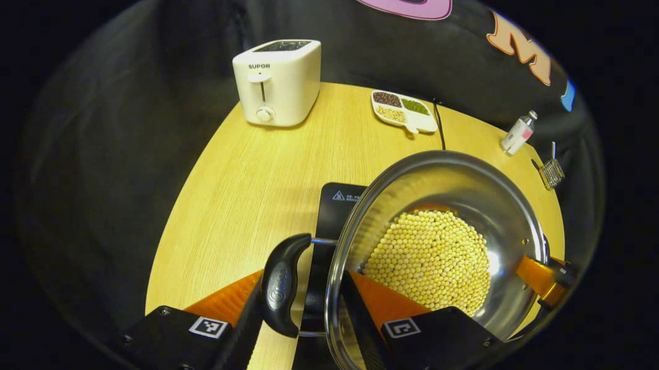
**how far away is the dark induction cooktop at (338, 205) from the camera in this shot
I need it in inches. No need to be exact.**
9 in

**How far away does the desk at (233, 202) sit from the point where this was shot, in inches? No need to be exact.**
10 in

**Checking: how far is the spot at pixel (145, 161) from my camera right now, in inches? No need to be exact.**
8 in

